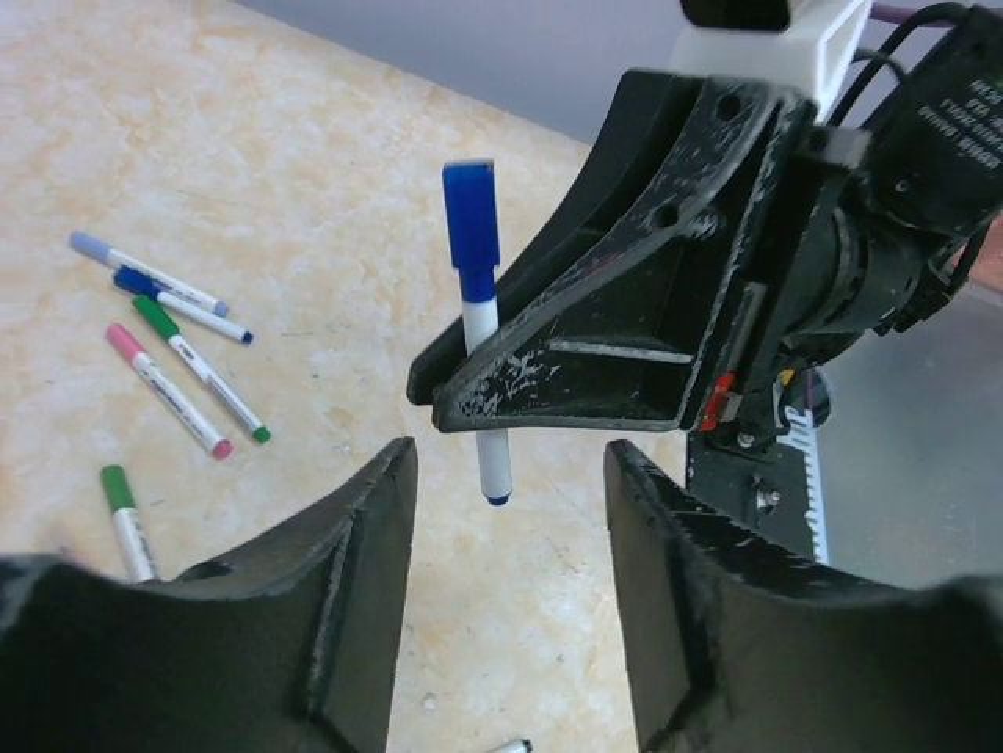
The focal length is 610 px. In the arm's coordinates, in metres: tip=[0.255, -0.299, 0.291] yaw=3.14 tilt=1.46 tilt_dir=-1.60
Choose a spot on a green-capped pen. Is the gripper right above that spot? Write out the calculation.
Green-capped pen: pixel (148, 306)
Going straight down, the gripper lands at: (409, 653)
Error right in the picture ≈ -0.207 m
Error up in the picture ≈ 0.213 m
Picture right, in the arm's axes = (cos(yaw), sin(yaw)) = (cos(3.14), sin(3.14)) = (-1.000, 0.002)
Picture up, in the arm's axes = (-sin(yaw), cos(yaw)) = (-0.002, -1.000)
Move = error right × picture right + error up × picture up = -0.207 × (-1.000, 0.002) + 0.213 × (-0.002, -1.000) = (0.207, -0.213) m
Goal = tip + move = (0.255, -0.299) + (0.207, -0.213) = (0.462, -0.512) m
Distance to move = √(0.207² + (-0.213)²) = 0.297 m
Lined up (within 0.02 m)? 0.297 ≥ 0.02, so no
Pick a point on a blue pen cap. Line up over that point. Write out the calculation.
Blue pen cap: pixel (467, 181)
Going straight down, the gripper lands at: (409, 653)
Error right in the picture ≈ -0.020 m (measured in the arm's xy plane; from this camera angle, the point appears right of the landing spot)
Error up in the picture ≈ 0.047 m
Picture right, in the arm's axes = (cos(yaw), sin(yaw)) = (cos(3.14), sin(3.14)) = (-1.000, 0.002)
Picture up, in the arm's axes = (-sin(yaw), cos(yaw)) = (-0.002, -1.000)
Move = error right × picture right + error up × picture up = -0.020 × (-1.000, 0.002) + 0.047 × (-0.002, -1.000) = (0.020, -0.047) m
Goal = tip + move = (0.255, -0.299) + (0.020, -0.047) = (0.275, -0.346) m
Distance to move = √(0.020² + (-0.047)²) = 0.051 m
Already lined up (within 0.02 m)? 0.051 ≥ 0.02, so no
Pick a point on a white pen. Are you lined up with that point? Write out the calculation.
White pen: pixel (85, 243)
Going straight down, the gripper lands at: (409, 653)
Error right in the picture ≈ -0.262 m
Error up in the picture ≈ 0.258 m
Picture right, in the arm's axes = (cos(yaw), sin(yaw)) = (cos(3.14), sin(3.14)) = (-1.000, 0.002)
Picture up, in the arm's axes = (-sin(yaw), cos(yaw)) = (-0.002, -1.000)
Move = error right × picture right + error up × picture up = -0.262 × (-1.000, 0.002) + 0.258 × (-0.002, -1.000) = (0.261, -0.259) m
Goal = tip + move = (0.255, -0.299) + (0.261, -0.259) = (0.516, -0.558) m
Distance to move = √(0.261² + (-0.259)²) = 0.368 m
Lined up (within 0.02 m)? 0.368 ≥ 0.02, so no
